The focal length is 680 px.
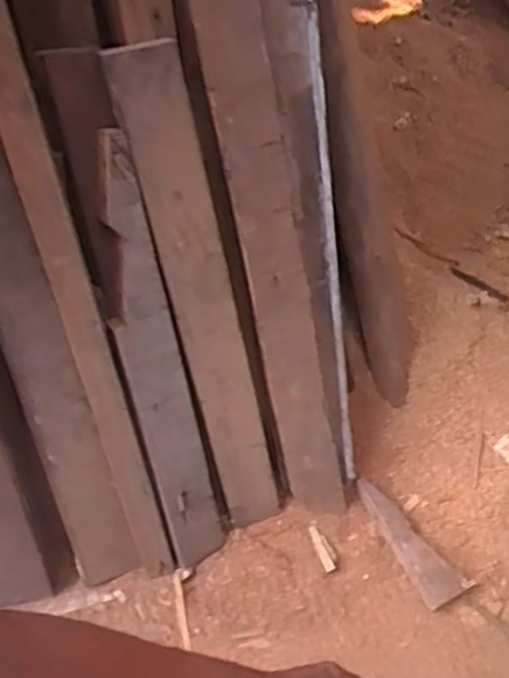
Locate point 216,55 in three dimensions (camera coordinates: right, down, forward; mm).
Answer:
(-52, -405, 1031)

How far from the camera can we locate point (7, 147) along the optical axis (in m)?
0.987

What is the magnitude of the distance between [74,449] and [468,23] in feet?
5.408

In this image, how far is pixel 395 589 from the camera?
135.2 centimetres

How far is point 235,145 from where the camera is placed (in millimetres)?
1095

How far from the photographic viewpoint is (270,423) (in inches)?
52.62

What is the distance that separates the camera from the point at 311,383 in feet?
4.087

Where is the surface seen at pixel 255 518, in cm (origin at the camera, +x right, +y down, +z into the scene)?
(0.1, 37.6, 139.2)

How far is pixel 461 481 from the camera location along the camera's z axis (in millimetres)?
1483

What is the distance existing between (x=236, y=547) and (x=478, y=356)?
0.707m

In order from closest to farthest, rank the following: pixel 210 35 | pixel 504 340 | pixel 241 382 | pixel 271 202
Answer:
pixel 210 35
pixel 271 202
pixel 241 382
pixel 504 340

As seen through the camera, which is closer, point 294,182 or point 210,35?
point 210,35

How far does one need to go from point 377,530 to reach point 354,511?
0.065 meters

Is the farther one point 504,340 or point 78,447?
point 504,340

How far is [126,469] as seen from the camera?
1.230 meters

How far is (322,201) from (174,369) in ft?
1.286

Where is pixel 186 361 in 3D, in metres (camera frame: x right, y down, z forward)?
(-0.117, 0.041, 1.195)

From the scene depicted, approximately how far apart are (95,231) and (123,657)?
74.5 centimetres

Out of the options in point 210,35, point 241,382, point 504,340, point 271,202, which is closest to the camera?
point 210,35

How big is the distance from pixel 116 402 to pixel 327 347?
1.373 ft

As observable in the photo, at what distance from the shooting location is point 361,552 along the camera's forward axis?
139.2cm

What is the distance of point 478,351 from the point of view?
155.3cm

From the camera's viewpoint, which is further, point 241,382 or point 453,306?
point 453,306
